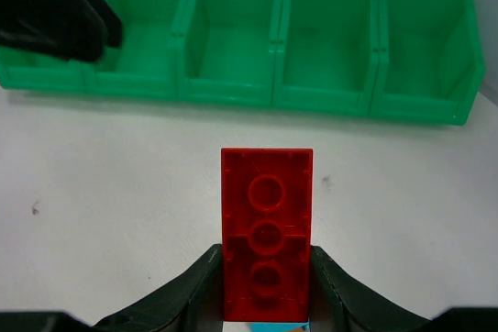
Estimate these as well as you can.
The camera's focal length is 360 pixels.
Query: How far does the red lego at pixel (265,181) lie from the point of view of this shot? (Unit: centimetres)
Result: 12.7 centimetres
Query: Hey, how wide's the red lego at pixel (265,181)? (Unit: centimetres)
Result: 3.1 centimetres
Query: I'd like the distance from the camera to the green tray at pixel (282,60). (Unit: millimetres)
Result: 422 millimetres
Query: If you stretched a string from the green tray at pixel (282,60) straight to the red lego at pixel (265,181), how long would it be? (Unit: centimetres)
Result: 33.6 centimetres
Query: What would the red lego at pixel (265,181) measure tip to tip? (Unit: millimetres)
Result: 63 millimetres
